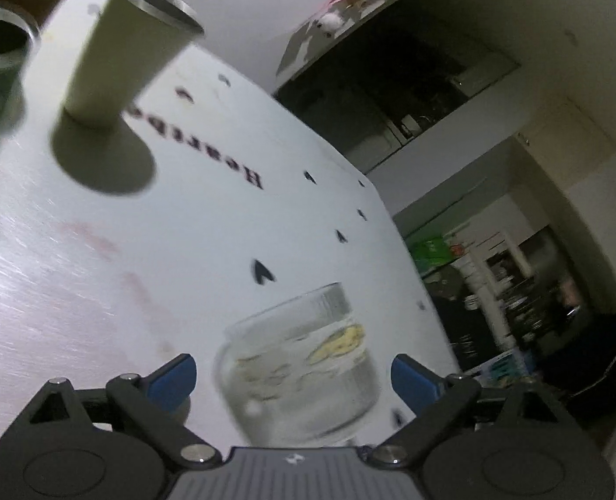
camera depth of point (388,345) ... 36.5 cm
measured distance point (242,92) to point (200,386) ... 48.4 cm
more remote of point (476,135) and point (142,342) ... point (476,135)
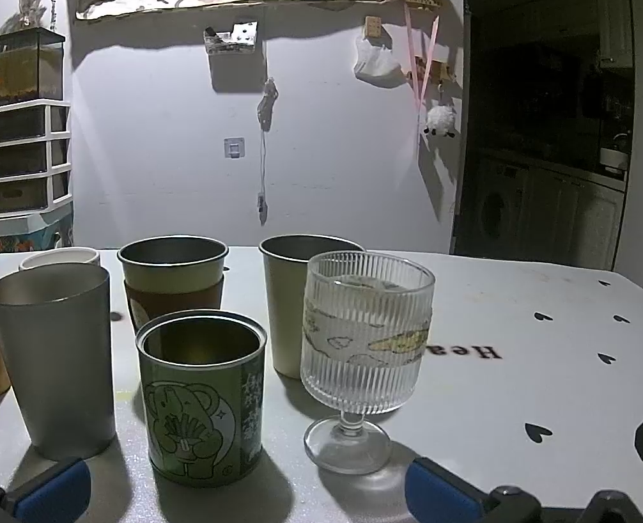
camera depth of point (610,273) ... 81.1 cm
measured distance point (436,323) to point (610,273) ... 54.3 cm
more remote of point (575,3) and point (300,176) ... point (575,3)
